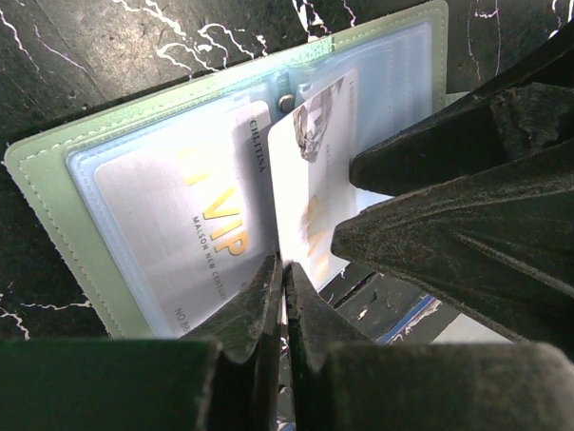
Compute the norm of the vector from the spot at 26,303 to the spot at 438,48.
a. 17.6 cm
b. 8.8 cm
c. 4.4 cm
a
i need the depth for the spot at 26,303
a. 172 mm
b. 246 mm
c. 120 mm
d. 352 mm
c
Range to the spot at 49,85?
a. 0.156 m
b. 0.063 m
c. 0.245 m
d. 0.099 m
d
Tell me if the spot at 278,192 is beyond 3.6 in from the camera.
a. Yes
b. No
a
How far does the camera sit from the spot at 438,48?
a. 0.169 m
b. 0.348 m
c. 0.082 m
a
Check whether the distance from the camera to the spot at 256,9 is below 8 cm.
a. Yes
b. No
b
